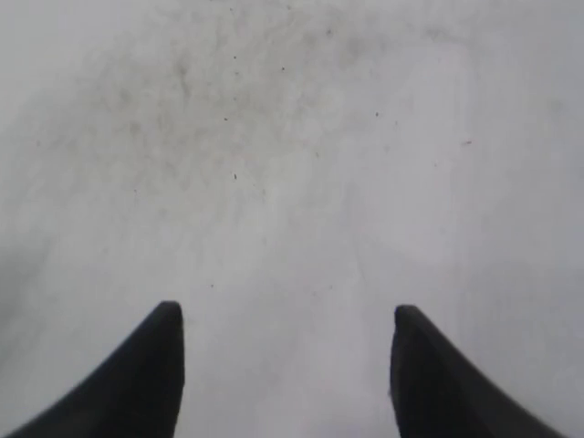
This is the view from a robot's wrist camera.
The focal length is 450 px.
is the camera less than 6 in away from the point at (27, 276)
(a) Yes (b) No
b
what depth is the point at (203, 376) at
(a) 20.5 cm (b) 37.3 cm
a
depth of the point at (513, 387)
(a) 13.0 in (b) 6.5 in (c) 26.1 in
b
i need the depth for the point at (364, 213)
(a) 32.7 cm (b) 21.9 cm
b
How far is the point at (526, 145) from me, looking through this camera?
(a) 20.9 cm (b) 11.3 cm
a
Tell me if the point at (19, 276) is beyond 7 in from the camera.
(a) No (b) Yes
b
